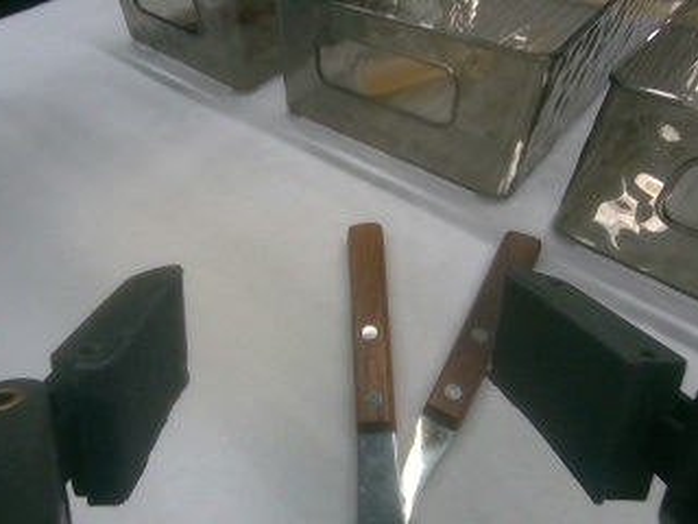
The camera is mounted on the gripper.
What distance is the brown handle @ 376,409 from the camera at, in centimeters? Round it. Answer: It's about 16 cm away.
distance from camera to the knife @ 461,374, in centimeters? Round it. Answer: It's roughly 17 cm from the lens.
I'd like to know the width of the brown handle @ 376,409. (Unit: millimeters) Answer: I'd put it at 14 mm.
